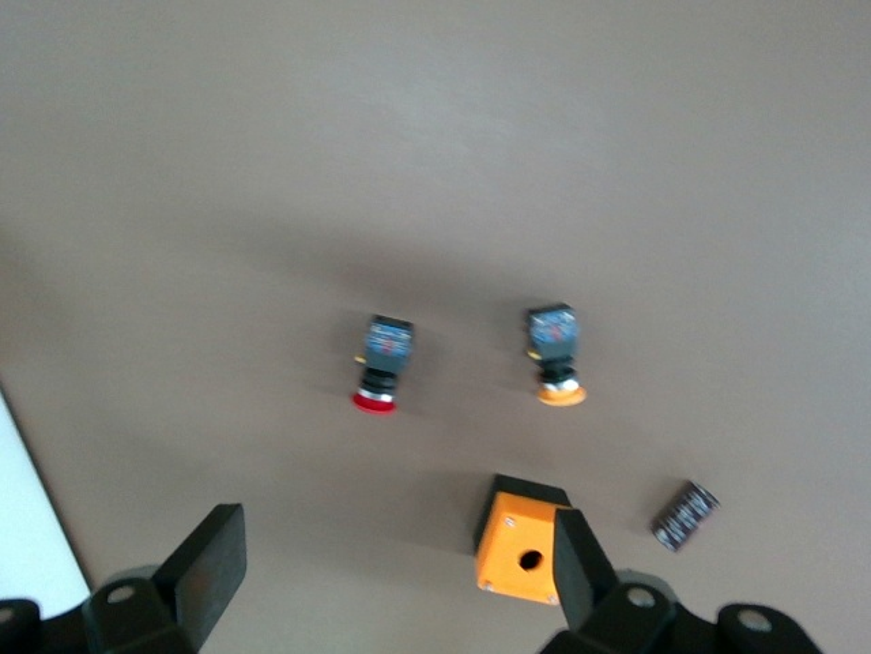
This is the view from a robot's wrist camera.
**Question:** Need the left-right offset of the orange box near x=524, y=538 wrt the fingertips. In cm, please. Roughly is fine.
**Answer:** 8 cm to the right.

**Question:** How much should the hand move up or down, in its own frame, to line up with the orange box near x=524, y=538 (cm)? Roughly is fine.
**Answer:** 15 cm down.

**Question:** if the hand moves 12 cm straight ahead, does it still fall short of the orange box near x=524, y=538
Yes or no?
**Answer:** Yes.

